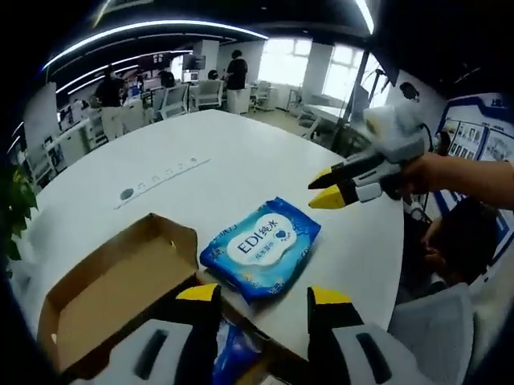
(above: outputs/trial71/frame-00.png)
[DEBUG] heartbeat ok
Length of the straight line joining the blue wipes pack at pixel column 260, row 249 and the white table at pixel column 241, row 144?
17.1 inches

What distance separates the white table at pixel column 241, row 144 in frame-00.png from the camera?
21.7 inches

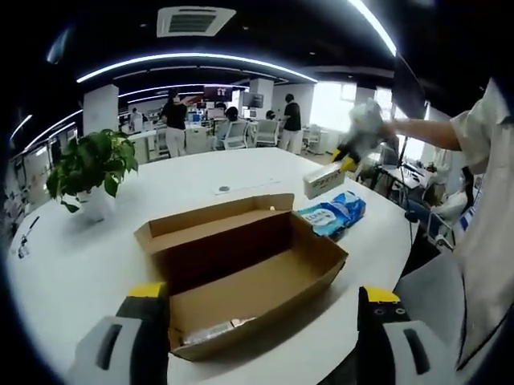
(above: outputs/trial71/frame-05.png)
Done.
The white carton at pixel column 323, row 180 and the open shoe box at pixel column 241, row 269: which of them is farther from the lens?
The white carton

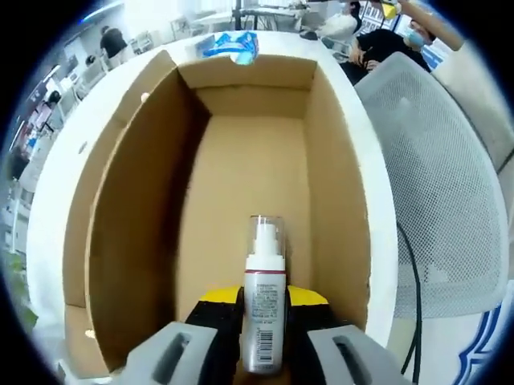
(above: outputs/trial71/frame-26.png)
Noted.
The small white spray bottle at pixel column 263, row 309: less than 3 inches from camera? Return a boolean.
False

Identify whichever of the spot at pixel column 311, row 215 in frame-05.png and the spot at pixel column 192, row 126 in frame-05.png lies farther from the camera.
The spot at pixel column 192, row 126 in frame-05.png

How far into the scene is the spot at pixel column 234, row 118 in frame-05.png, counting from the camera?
90.4 inches

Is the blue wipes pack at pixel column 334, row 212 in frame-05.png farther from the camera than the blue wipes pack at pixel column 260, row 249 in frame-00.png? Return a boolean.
True

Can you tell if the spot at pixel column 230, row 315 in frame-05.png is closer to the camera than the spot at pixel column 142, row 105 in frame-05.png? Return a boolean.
True

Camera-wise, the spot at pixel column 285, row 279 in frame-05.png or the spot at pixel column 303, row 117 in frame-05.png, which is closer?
The spot at pixel column 285, row 279 in frame-05.png

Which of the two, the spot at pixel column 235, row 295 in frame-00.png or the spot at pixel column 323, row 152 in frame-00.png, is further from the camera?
The spot at pixel column 323, row 152 in frame-00.png

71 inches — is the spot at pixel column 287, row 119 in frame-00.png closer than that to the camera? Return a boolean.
False

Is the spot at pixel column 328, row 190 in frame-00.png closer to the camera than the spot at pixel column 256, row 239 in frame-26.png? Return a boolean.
False

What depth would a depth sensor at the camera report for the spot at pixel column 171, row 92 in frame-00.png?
62.6 inches

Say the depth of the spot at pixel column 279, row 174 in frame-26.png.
6.9 inches

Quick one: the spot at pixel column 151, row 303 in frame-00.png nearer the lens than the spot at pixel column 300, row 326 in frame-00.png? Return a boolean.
True

